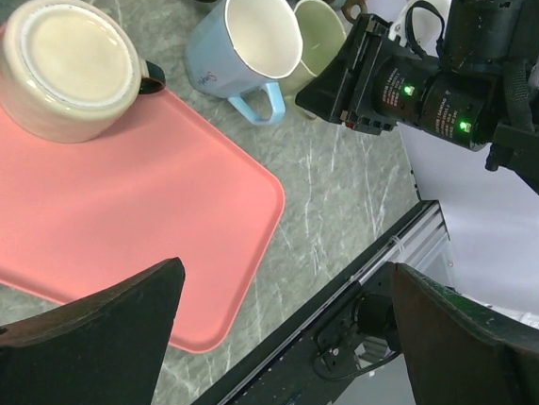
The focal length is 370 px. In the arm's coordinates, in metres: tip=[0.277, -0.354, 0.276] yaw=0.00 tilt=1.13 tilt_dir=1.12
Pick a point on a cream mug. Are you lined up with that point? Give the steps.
Cream mug: at (73, 73)
Where the gripper would land if lowered straight down: (107, 254)
Gap right in the picture ≈ -0.050 m
Gap up in the picture ≈ 0.125 m
Picture right, in the arm's axes = (cos(yaw), sin(yaw)) = (cos(0.00), sin(0.00)) = (1.000, 0.000)
Picture up, in the arm's axes = (-sin(yaw), cos(yaw)) = (0.000, 1.000)
Move = gap right × picture right + gap up × picture up = -0.050 × (1.000, 0.000) + 0.125 × (0.000, 1.000) = (-0.050, 0.125) m
Goal = tip + move = (0.277, -0.354) + (-0.050, 0.125) = (0.227, -0.229) m
Distance to move = √((-0.050)² + 0.125²) = 0.135 m
Lined up (within 0.02 m)? 0.135 ≥ 0.02, so no
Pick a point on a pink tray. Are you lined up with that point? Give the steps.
Pink tray: at (97, 210)
Where the gripper would land if lowered straight down: (107, 254)
Gap right in the picture ≈ -0.011 m
Gap up in the picture ≈ 0.041 m
Picture right, in the arm's axes = (cos(yaw), sin(yaw)) = (cos(0.00), sin(0.00)) = (1.000, 0.000)
Picture up, in the arm's axes = (-sin(yaw), cos(yaw)) = (0.000, 1.000)
Move = gap right × picture right + gap up × picture up = -0.011 × (1.000, 0.000) + 0.041 × (0.000, 1.000) = (-0.011, 0.041) m
Goal = tip + move = (0.277, -0.354) + (-0.011, 0.041) = (0.266, -0.313) m
Distance to move = √((-0.011)² + 0.041²) = 0.042 m
Lined up (within 0.02 m)? 0.042 ≥ 0.02, so no
